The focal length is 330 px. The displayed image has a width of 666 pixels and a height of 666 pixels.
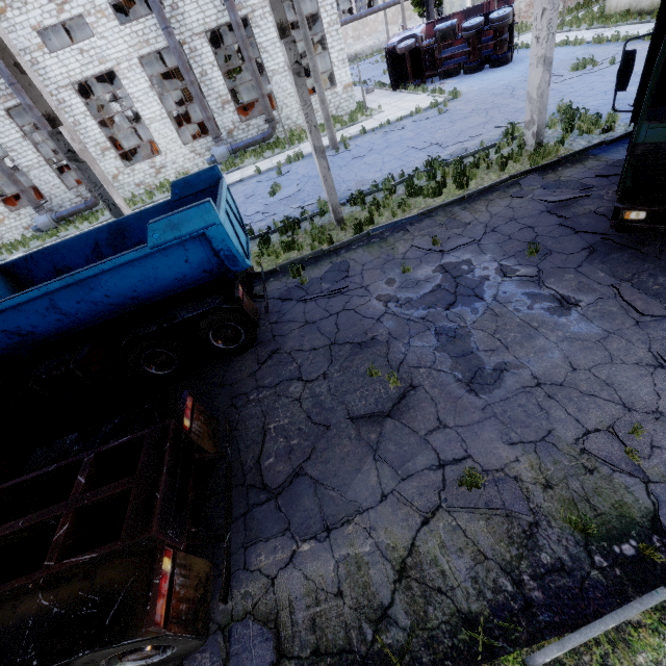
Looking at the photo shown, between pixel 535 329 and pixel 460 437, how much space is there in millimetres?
2520

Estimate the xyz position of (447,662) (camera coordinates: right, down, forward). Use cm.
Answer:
(112, 320, 324)

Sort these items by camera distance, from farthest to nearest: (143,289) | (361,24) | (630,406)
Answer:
(361,24), (143,289), (630,406)

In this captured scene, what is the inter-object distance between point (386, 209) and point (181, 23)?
20.7m

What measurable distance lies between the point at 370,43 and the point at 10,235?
59.2m

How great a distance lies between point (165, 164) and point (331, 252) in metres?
21.5

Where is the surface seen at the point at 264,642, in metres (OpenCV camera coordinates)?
(-0.75, 3.40, 3.65)

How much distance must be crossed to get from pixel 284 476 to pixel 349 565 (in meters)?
1.51

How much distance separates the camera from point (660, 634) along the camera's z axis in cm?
300

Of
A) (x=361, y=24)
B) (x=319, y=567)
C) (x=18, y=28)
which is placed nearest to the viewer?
(x=319, y=567)

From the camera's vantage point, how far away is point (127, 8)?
26578 mm

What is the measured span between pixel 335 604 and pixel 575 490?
3.11 meters

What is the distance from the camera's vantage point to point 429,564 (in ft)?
12.6

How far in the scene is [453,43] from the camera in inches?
1024

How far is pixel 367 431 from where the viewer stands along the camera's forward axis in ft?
17.4

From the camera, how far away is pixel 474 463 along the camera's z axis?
4492 mm

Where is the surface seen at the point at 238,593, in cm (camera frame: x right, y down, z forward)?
(-118, 326, 417)

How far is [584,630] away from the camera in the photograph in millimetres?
3045

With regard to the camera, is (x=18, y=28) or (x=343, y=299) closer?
(x=343, y=299)

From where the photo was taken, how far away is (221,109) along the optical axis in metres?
23.3

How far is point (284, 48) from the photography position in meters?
8.01

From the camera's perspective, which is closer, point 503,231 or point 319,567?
point 319,567

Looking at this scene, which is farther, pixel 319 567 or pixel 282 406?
pixel 282 406
